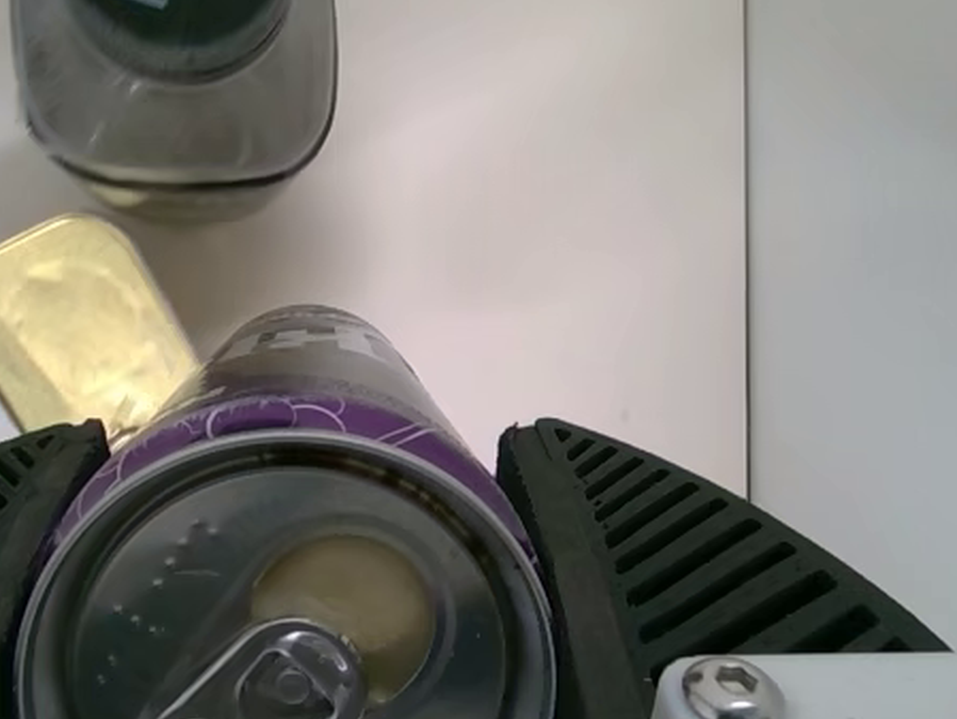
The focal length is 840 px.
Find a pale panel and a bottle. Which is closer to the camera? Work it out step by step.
Pale panel: pixel (902, 308), depth ≈ 26.9 cm
Bottle: pixel (180, 118), depth ≈ 15.9 cm
Compare the depths: 15.9 < 26.9
Answer: bottle
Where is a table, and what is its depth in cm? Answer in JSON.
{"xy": [540, 201], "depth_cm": 31.4}
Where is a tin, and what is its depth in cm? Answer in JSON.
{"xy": [67, 308], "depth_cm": 23.8}
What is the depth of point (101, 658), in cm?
8.4
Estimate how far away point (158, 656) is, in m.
0.08
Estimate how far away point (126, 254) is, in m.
0.24
